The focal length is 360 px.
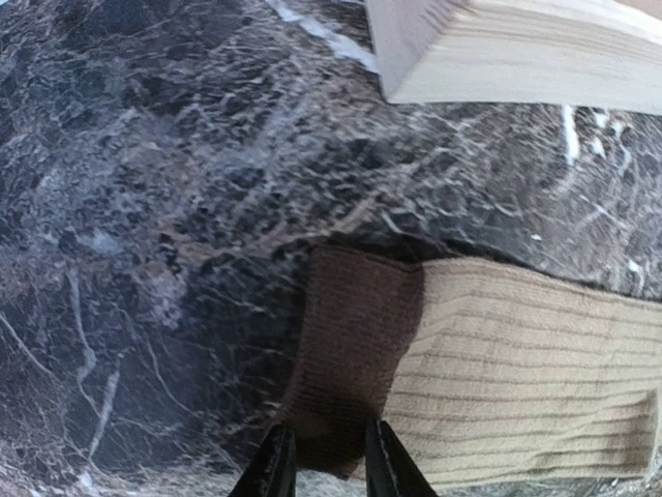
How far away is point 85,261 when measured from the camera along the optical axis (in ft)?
0.294

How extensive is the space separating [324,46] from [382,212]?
49mm

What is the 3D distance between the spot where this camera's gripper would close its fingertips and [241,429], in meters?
0.028

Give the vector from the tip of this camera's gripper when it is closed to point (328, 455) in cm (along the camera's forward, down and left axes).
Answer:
(0.5, 0.9, 0.0)

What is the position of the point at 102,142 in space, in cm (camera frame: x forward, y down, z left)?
(8.6, -3.1, 6.3)

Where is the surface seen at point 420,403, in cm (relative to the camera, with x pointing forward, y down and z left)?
(9.8, 4.7, -3.0)

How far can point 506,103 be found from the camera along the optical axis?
0.298ft

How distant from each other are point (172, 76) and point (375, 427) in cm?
11.1

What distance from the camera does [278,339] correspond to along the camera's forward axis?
0.311ft

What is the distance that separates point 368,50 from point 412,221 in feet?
0.161

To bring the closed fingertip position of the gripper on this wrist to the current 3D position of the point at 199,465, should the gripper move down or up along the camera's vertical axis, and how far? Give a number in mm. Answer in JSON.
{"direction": "down", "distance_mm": 18}

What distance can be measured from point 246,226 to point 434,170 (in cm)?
5.3

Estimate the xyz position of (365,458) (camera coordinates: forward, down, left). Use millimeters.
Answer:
(98, 65, -14)

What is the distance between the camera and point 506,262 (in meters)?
0.096

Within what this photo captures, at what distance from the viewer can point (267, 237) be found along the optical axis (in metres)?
0.092

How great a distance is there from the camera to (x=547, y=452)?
0.346 ft

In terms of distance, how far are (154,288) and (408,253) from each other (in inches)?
2.78

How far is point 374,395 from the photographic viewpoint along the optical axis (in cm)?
9.6

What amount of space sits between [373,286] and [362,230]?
0.049ft

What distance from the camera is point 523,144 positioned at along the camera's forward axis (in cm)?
9.2

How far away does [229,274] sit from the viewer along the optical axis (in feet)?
0.302

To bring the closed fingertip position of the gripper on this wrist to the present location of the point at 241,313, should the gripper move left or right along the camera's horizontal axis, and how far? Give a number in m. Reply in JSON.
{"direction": "left", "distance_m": 0.024}
